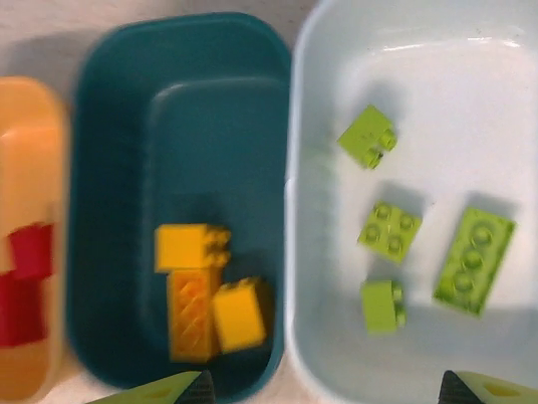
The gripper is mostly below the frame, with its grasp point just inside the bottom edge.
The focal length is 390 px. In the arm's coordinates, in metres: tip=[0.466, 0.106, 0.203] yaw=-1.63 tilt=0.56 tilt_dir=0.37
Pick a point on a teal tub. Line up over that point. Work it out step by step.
Teal tub: pixel (199, 131)
Where the gripper would land: (387, 312)
Gap right in the image ≈ -0.150 m
Gap up in the image ≈ 0.137 m
Image right, in the arm's axes = (cos(yaw), sin(yaw)) = (cos(-1.63), sin(-1.63)) = (-0.059, -0.998)
Image up, in the arm's axes = (-sin(yaw), cos(yaw)) = (0.998, -0.059)
Move = gap right · image right + gap up · image up = -0.150 · (-0.059, -0.998) + 0.137 · (0.998, -0.059) = (0.146, 0.142) m
New position = tip + move = (0.466, 0.106) + (0.146, 0.142) = (0.612, 0.248) m
Distance to move = √(0.146² + 0.142²) = 0.204 m
Lined up to begin with (within 0.02 m)? 0.204 ≥ 0.02, so no
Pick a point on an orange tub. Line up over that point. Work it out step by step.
Orange tub: pixel (28, 151)
Where the gripper would land: (387, 312)
Gap right in the image ≈ -0.327 m
Gap up in the image ≈ 0.136 m
Image right, in the arm's axes = (cos(yaw), sin(yaw)) = (cos(-1.63), sin(-1.63)) = (-0.059, -0.998)
Image up, in the arm's axes = (-sin(yaw), cos(yaw)) = (0.998, -0.059)
Move = gap right · image right + gap up · image up = -0.327 · (-0.059, -0.998) + 0.136 · (0.998, -0.059) = (0.155, 0.318) m
New position = tip + move = (0.466, 0.106) + (0.155, 0.318) = (0.621, 0.424) m
Distance to move = √(0.155² + 0.318²) = 0.354 m
Lined up to begin with (within 0.02 m)? 0.354 ≥ 0.02, so no
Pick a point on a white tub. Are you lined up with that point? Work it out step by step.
White tub: pixel (449, 121)
Where the gripper would land: (387, 312)
Gap right in the image ≈ 0.041 m
Gap up in the image ≈ 0.126 m
Image right, in the arm's axes = (cos(yaw), sin(yaw)) = (cos(-1.63), sin(-1.63)) = (-0.059, -0.998)
Image up, in the arm's axes = (-sin(yaw), cos(yaw)) = (0.998, -0.059)
Move = gap right · image right + gap up · image up = 0.041 · (-0.059, -0.998) + 0.126 · (0.998, -0.059) = (0.123, -0.048) m
New position = tip + move = (0.466, 0.106) + (0.123, -0.048) = (0.589, 0.058) m
Distance to move = √(0.123² + (-0.048)²) = 0.132 m
Lined up (within 0.02 m)? 0.132 ≥ 0.02, so no
